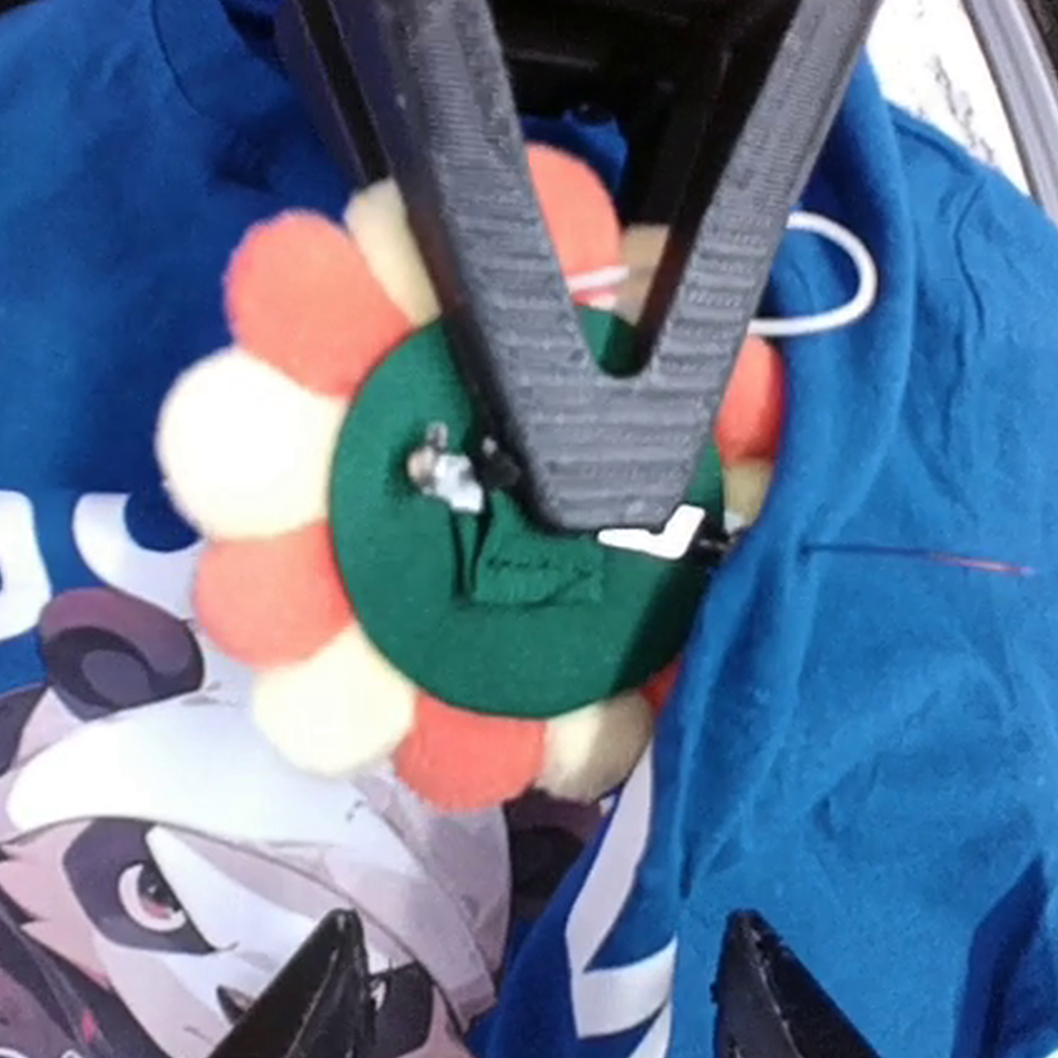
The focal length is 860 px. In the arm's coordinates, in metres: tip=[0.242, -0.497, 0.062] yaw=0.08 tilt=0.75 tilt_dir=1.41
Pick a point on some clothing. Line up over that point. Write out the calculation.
Clothing: pixel (936, 765)
Where the gripper would land: (543, 956)
Error right in the image ≈ 0.083 m
Error up in the image ≈ 0.020 m
Image right, in the arm's axes = (cos(yaw), sin(yaw)) = (cos(0.08), sin(0.08)) = (0.997, 0.080)
Image up, in the arm's axes = (-sin(yaw), cos(yaw)) = (-0.080, 0.997)
Move = error right · image right + error up · image up = 0.083 · (0.997, 0.080) + 0.020 · (-0.080, 0.997) = (0.081, 0.027) m
Target = tip + move = (0.242, -0.497) + (0.081, 0.027) = (0.323, -0.470) m
Length of the move = √(0.081² + 0.027²) = 0.085 m
Already lined up (within 0.02 m)? 0.085 ≥ 0.02, so no
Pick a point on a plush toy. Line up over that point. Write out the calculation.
Plush toy: pixel (424, 633)
Where the gripper would land: (543, 956)
Error right in the image ≈ -0.016 m
Error up in the image ≈ 0.035 m
Image right, in the arm's axes = (cos(yaw), sin(yaw)) = (cos(0.08), sin(0.08)) = (0.997, 0.080)
Image up, in the arm's axes = (-sin(yaw), cos(yaw)) = (-0.080, 0.997)
Move = error right · image right + error up · image up = -0.016 · (0.997, 0.080) + 0.035 · (-0.080, 0.997) = (-0.019, 0.034) m
Target = tip + move = (0.242, -0.497) + (-0.019, 0.034) = (0.223, -0.463) m
Length of the move = √((-0.019)² + 0.034²) = 0.039 m
Already lined up (within 0.02 m)? 0.039 ≥ 0.02, so no
